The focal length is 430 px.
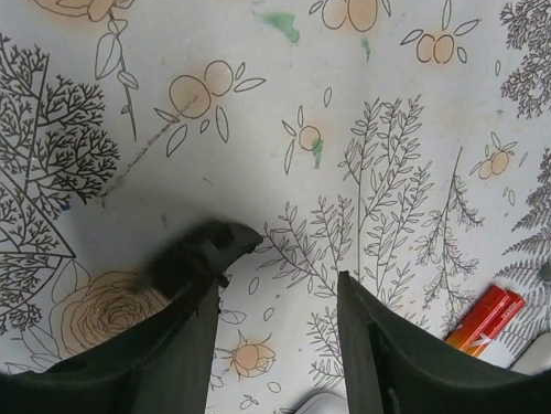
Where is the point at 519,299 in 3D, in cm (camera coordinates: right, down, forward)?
(12.4, 4.7, 21.4)

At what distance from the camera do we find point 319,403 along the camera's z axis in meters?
0.189

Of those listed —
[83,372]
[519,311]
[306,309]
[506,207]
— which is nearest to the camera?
[83,372]

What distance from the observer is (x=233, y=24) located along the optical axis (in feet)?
0.408

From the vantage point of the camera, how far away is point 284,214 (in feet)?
0.503

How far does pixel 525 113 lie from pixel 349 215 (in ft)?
0.289

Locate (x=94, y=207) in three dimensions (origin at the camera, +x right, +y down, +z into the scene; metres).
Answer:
(-0.053, 0.000, 0.128)

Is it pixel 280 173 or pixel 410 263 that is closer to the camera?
pixel 280 173

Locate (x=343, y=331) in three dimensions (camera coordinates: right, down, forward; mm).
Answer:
(21, 38, 130)

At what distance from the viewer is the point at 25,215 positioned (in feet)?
0.399

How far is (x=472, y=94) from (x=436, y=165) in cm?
2.9

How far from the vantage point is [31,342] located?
13.5 cm

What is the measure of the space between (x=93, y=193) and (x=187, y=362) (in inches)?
2.31

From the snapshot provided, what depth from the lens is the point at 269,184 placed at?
0.482 feet

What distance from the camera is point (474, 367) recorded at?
70mm

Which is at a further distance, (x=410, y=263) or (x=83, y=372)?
(x=410, y=263)

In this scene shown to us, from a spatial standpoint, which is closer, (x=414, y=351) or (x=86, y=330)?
(x=414, y=351)

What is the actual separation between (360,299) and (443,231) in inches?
3.54

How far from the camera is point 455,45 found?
0.155m

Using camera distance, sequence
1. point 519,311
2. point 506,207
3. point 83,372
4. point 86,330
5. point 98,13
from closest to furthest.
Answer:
point 83,372 < point 98,13 < point 86,330 < point 506,207 < point 519,311

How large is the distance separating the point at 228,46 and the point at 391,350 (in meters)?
0.093

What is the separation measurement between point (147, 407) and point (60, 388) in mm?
30

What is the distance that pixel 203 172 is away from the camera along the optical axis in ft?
0.449
